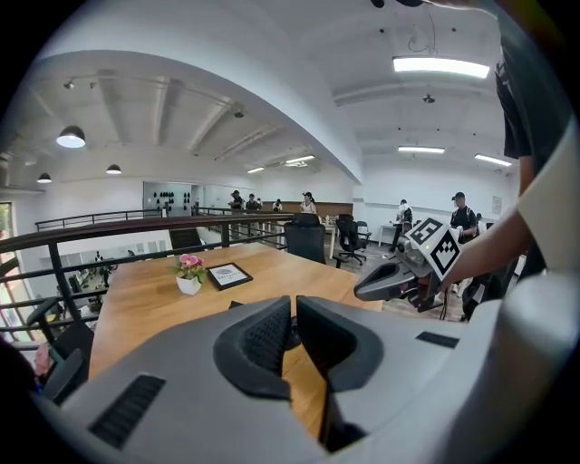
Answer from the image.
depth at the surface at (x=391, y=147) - 335 centimetres.
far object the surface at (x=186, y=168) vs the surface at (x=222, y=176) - The surface at (x=222, y=176).
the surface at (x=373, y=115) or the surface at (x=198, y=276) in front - The surface at (x=198, y=276).
